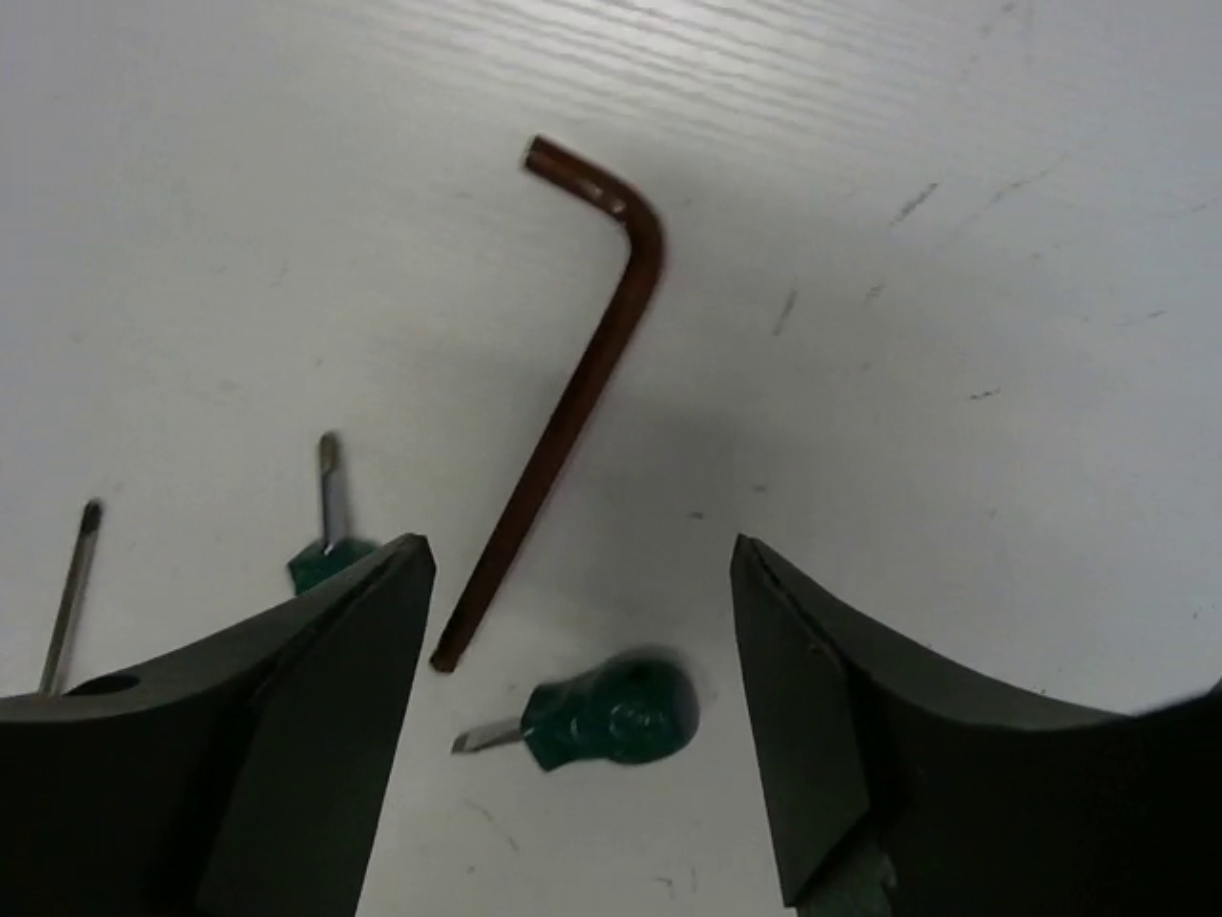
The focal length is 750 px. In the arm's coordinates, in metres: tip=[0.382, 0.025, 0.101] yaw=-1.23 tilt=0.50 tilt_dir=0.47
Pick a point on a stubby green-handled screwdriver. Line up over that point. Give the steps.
Stubby green-handled screwdriver: pixel (631, 711)
Where the gripper would land: (612, 414)
Offset right in the image ≈ 0.009 m
Offset up in the image ≈ -0.094 m
Image right, in the arm's axes = (cos(yaw), sin(yaw)) = (cos(-1.23), sin(-1.23)) = (0.334, -0.942)
Image up, in the arm's axes = (-sin(yaw), cos(yaw)) = (0.942, 0.334)
Move = offset right × image right + offset up × image up = 0.009 × (0.334, -0.942) + (-0.094) × (0.942, 0.334) = (-0.086, -0.040) m
New position = tip + move = (0.382, 0.025) + (-0.086, -0.040) = (0.296, -0.015) m
Distance to move = √((-0.086)² + (-0.040)²) = 0.095 m
Lined up already (within 0.02 m)? 0.095 ≥ 0.02, so no
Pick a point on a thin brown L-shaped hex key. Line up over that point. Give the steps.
Thin brown L-shaped hex key: pixel (548, 161)
Where the gripper would land: (612, 414)
Offset right in the image ≈ -0.018 m
Offset up in the image ≈ 0.073 m
Image right, in the arm's axes = (cos(yaw), sin(yaw)) = (cos(-1.23), sin(-1.23)) = (0.334, -0.942)
Image up, in the arm's axes = (-sin(yaw), cos(yaw)) = (0.942, 0.334)
Move = offset right × image right + offset up × image up = -0.018 × (0.334, -0.942) + 0.073 × (0.942, 0.334) = (0.063, 0.041) m
New position = tip + move = (0.382, 0.025) + (0.063, 0.041) = (0.445, 0.066) m
Distance to move = √(0.063² + 0.041²) = 0.075 m
Lined up already (within 0.02 m)? 0.075 ≥ 0.02, so no
